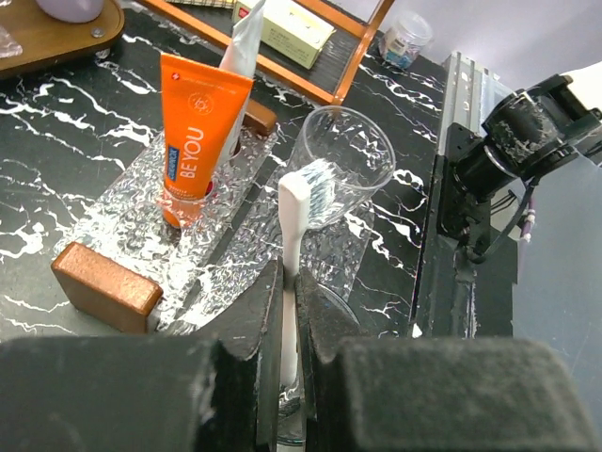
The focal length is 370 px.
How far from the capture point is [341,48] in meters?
0.506

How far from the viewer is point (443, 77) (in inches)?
23.08

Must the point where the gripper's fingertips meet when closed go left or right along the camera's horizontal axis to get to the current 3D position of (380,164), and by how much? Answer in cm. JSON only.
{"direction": "right", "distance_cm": 7.6}

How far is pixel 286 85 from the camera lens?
0.424 metres

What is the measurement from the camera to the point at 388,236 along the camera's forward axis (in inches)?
15.41

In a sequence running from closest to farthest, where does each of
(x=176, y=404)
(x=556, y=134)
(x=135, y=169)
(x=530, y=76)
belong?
(x=176, y=404) < (x=135, y=169) < (x=556, y=134) < (x=530, y=76)

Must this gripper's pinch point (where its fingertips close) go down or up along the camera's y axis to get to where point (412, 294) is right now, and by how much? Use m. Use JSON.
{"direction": "down", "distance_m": 0.047}

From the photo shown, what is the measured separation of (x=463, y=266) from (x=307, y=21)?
340 millimetres

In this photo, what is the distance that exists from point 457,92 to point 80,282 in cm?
58.7

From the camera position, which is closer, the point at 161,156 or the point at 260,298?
the point at 260,298

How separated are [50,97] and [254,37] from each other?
22.1cm

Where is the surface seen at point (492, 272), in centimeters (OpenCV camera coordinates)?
(22.8, 5.1, 42.1)

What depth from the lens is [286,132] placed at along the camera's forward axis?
1.343 feet

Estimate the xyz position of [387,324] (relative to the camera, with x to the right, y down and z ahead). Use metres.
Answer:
(0.086, 0.089, 0.341)

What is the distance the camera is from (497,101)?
610 mm

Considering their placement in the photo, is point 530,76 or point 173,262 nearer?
point 173,262

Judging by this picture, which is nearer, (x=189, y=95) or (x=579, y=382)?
(x=189, y=95)

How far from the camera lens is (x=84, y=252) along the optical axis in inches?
7.98

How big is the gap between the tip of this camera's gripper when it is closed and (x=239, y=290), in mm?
166

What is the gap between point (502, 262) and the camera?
0.435m

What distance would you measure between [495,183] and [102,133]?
1.382 ft

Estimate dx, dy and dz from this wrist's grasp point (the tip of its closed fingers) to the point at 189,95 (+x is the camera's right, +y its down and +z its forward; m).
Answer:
(-0.054, -0.089, 0.046)

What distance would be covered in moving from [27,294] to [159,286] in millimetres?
116

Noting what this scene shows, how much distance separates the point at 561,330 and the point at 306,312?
0.455m

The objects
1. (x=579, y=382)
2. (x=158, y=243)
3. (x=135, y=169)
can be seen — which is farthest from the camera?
(x=579, y=382)

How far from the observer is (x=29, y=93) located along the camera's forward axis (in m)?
0.320

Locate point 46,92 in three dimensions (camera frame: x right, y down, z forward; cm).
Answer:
(-22.2, -12.1, 32.7)
